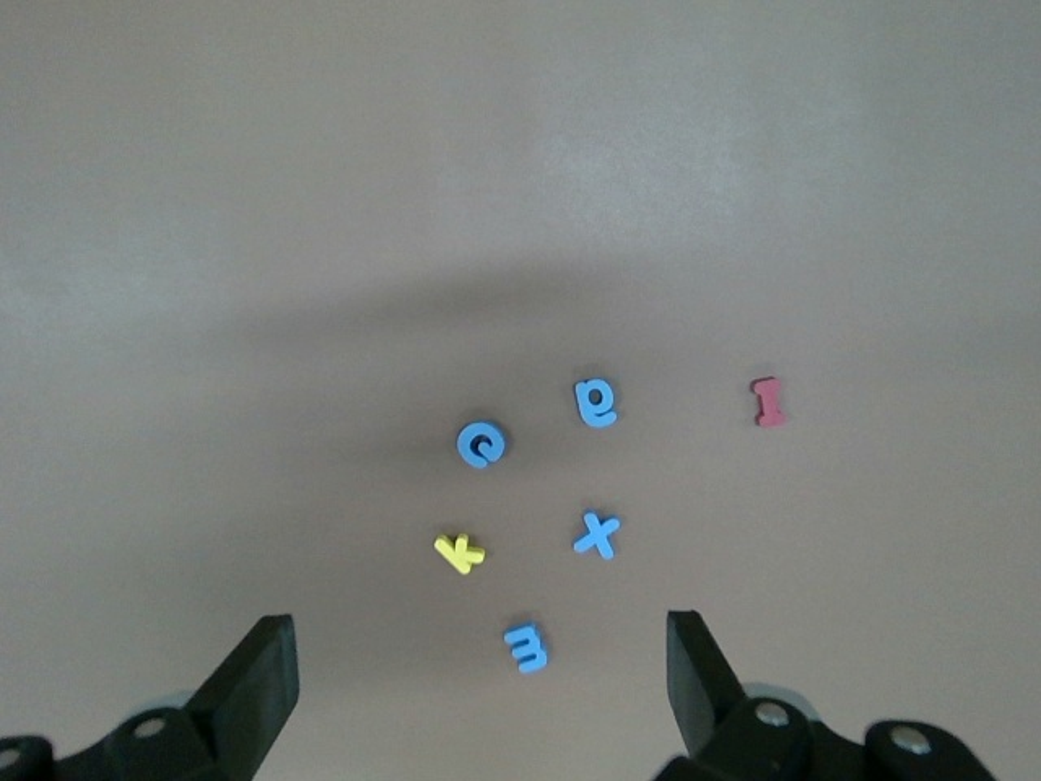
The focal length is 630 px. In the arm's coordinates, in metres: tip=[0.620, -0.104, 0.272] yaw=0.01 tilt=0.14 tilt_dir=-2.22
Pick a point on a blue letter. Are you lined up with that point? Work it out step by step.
Blue letter: at (482, 443)
Going straight down, the gripper lands at: (539, 389)
Gap right in the image ≈ -0.039 m
Gap up in the image ≈ -0.038 m
Image right, in the arm's axes = (cos(yaw), sin(yaw)) = (cos(0.01), sin(0.01)) = (1.000, 0.010)
Image up, in the arm's axes = (-sin(yaw), cos(yaw)) = (-0.010, 1.000)
Move = gap right × image right + gap up × image up = -0.039 × (1.000, 0.010) + (-0.038) × (-0.010, 1.000) = (-0.039, -0.038) m
Target = tip + move = (0.620, -0.104) + (-0.039, -0.038) = (0.581, -0.142) m
Distance to move = √((-0.039)² + (-0.038)²) = 0.054 m
Lined up (within 0.02 m)? 0.054 ≥ 0.02, so no
